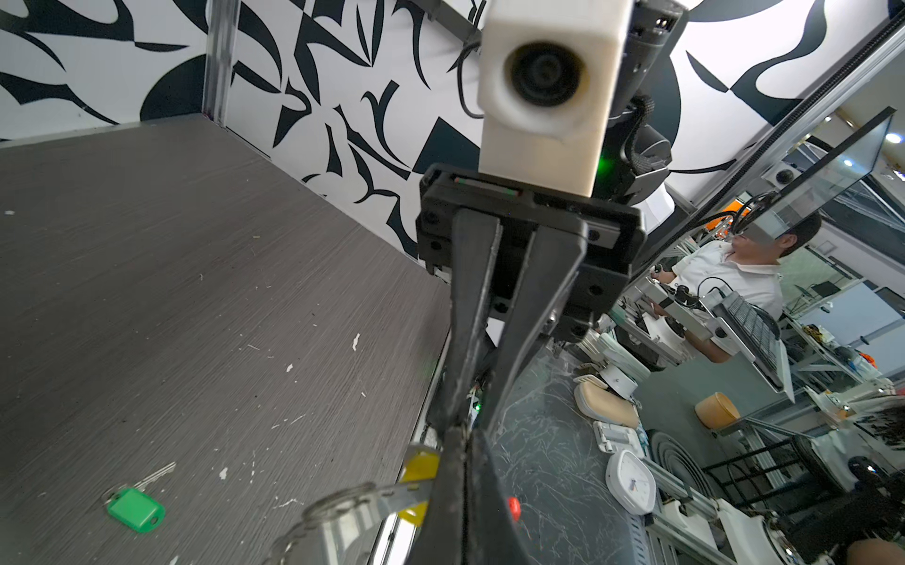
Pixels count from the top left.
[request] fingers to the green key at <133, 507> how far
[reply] Approximately 41.3 centimetres.
